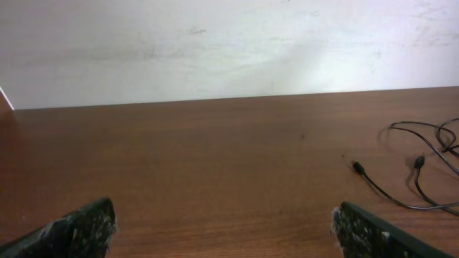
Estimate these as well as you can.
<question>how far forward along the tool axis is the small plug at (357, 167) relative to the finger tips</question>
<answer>22.5 centimeters</answer>
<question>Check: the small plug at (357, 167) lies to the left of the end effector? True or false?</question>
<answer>False</answer>
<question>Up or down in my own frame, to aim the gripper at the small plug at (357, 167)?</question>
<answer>Down</answer>
